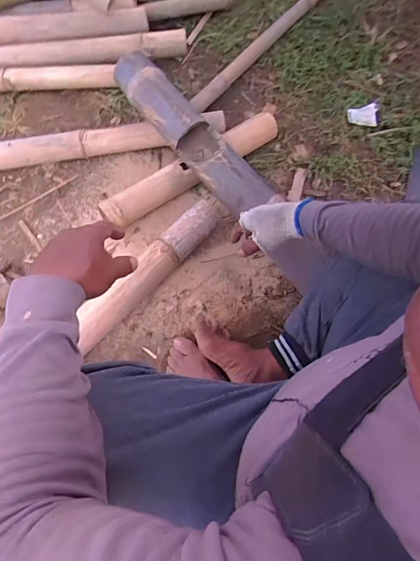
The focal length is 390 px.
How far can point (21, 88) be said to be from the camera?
107.5 cm

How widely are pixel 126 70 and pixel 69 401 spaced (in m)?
0.826

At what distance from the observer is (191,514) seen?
0.357 metres

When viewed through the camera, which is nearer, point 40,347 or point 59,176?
point 40,347

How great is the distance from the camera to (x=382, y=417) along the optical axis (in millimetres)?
192

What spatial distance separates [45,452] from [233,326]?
553 mm

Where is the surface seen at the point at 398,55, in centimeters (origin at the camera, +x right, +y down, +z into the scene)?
(58.6, -69.9, 119.7)

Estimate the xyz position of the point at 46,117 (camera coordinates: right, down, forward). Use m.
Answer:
(-0.443, -0.443, 1.047)

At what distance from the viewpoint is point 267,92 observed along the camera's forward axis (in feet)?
3.671

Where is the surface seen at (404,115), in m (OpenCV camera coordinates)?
(0.551, -0.467, 1.096)

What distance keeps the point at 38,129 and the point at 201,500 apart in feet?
3.322

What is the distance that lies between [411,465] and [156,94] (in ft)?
2.902

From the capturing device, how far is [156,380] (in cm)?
42.6

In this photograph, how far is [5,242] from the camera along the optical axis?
0.937 meters

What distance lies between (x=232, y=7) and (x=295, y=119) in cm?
52.2

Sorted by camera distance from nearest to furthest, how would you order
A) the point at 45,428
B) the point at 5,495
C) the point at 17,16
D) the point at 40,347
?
the point at 5,495
the point at 45,428
the point at 40,347
the point at 17,16

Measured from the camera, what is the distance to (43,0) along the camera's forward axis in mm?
1068

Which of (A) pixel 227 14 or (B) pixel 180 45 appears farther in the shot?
(A) pixel 227 14

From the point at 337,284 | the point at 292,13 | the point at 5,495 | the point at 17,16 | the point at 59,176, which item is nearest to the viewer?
the point at 5,495

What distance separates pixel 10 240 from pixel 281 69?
0.907m

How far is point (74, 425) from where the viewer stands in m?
0.305

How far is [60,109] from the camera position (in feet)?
3.471

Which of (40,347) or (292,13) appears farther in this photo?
(292,13)
